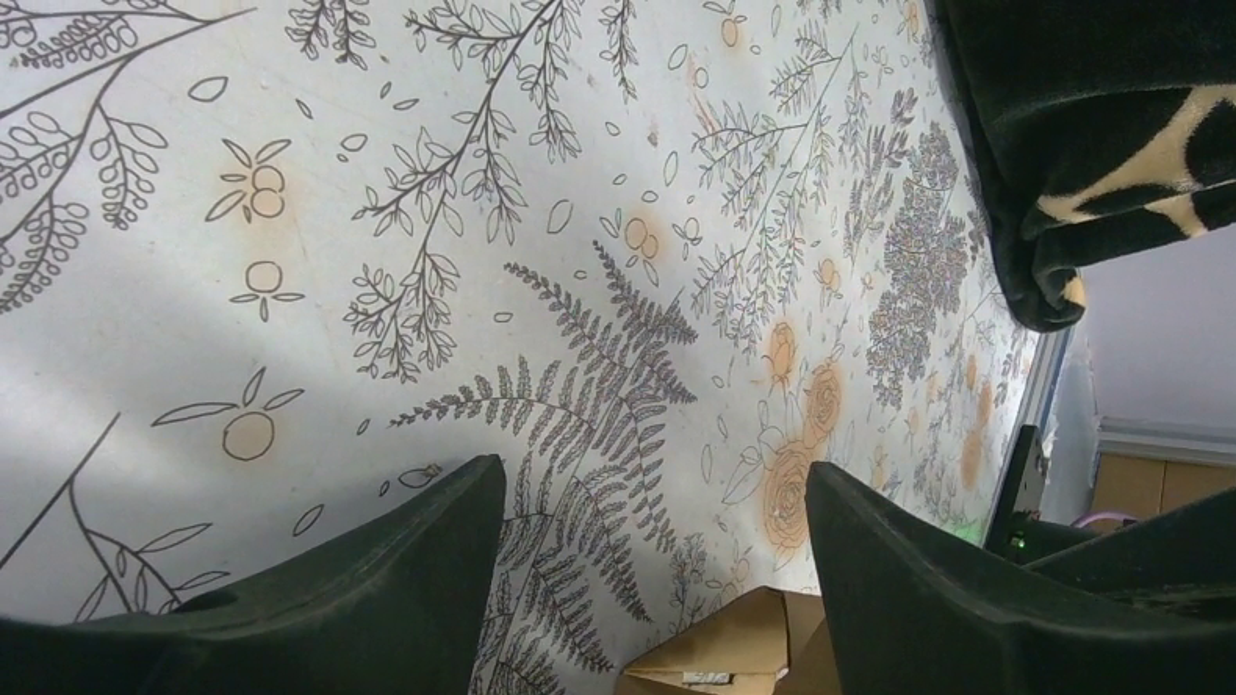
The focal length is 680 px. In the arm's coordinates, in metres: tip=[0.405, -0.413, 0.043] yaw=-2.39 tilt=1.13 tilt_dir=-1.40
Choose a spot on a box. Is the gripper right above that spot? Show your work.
Box: at (729, 689)
Where the gripper would land: (562, 455)
Offset right in the picture ≈ 0.030 m
Offset up in the picture ≈ -0.062 m
Picture right, in the arm's axes = (cos(yaw), sin(yaw)) = (cos(-2.39), sin(-2.39)) = (-0.731, -0.683)
Picture up, in the arm's axes = (-sin(yaw), cos(yaw)) = (0.683, -0.731)
Move = offset right × picture right + offset up × picture up = 0.030 × (-0.731, -0.683) + (-0.062) × (0.683, -0.731) = (-0.064, 0.025) m
Goal = tip + move = (0.405, -0.413) + (-0.064, 0.025) = (0.341, -0.388) m
Length of the move = √((-0.064)² + 0.025²) = 0.069 m
Lined up (within 0.02 m)? 0.069 ≥ 0.02, so no
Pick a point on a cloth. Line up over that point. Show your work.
Cloth: at (1149, 102)
Where the gripper would land: (562, 455)
Offset right in the picture ≈ 0.278 m
Offset up in the picture ≈ 0.149 m
Picture right, in the arm's axes = (cos(yaw), sin(yaw)) = (cos(-2.39), sin(-2.39)) = (-0.731, -0.683)
Picture up, in the arm's axes = (-sin(yaw), cos(yaw)) = (0.683, -0.731)
Move = offset right × picture right + offset up × picture up = 0.278 × (-0.731, -0.683) + 0.149 × (0.683, -0.731) = (-0.101, -0.299) m
Goal = tip + move = (0.405, -0.413) + (-0.101, -0.299) = (0.304, -0.712) m
Length of the move = √((-0.101)² + (-0.299)²) = 0.316 m
Lined up to begin with (within 0.02 m)? 0.316 ≥ 0.02, so no
